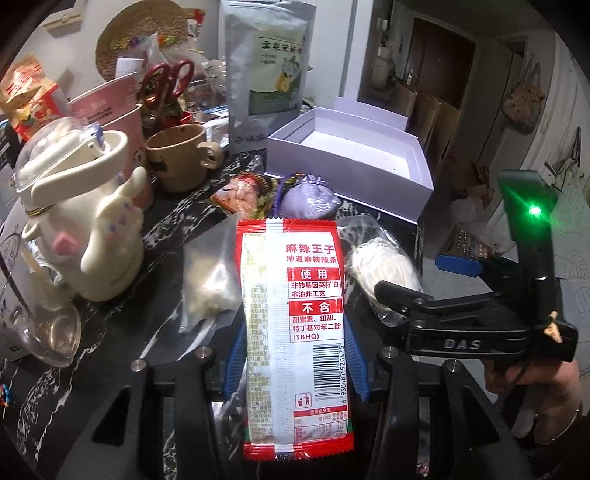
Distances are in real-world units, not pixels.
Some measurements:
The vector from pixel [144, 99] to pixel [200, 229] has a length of 186 millimetres.
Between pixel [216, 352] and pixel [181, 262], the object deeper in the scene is pixel [181, 262].
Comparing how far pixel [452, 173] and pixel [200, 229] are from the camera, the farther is pixel [452, 173].
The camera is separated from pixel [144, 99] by 185 millimetres.
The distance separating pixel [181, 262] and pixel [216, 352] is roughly 155 millimetres.
